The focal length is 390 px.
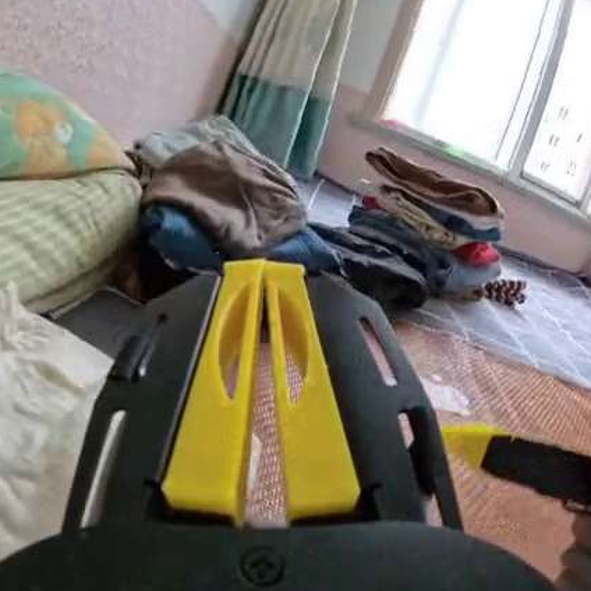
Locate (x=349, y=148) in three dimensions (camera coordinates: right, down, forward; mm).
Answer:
(386, -1016, 2606)

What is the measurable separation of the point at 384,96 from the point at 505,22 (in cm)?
134.9

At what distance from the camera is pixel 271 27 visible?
206.9cm

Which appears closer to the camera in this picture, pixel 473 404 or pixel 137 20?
pixel 473 404

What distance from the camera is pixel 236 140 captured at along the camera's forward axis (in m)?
0.842

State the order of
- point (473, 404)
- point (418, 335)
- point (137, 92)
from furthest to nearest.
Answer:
point (137, 92), point (418, 335), point (473, 404)

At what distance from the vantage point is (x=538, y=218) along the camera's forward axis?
2656 millimetres

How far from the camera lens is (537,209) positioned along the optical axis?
2.637 m

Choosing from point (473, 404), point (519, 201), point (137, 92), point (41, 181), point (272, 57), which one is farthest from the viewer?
point (519, 201)

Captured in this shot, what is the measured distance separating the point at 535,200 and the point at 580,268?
28.64 inches

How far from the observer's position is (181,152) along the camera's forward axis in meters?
0.705

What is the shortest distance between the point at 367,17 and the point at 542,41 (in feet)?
5.177

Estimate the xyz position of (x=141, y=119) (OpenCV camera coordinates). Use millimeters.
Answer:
(-642, -736, 1461)

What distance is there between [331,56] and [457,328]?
1.963 m

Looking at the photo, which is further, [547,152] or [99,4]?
[547,152]

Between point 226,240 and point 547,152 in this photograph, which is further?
point 547,152

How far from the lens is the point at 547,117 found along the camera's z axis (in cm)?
265.3

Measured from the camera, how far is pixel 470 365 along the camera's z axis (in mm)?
806

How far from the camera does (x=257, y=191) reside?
2.250 ft

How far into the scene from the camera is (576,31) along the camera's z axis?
2.331 metres

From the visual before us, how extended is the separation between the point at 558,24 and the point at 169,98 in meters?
3.116

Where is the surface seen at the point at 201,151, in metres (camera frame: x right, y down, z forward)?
(-0.180, -0.277, 0.709)

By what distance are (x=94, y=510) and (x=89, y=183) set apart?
58.9 cm
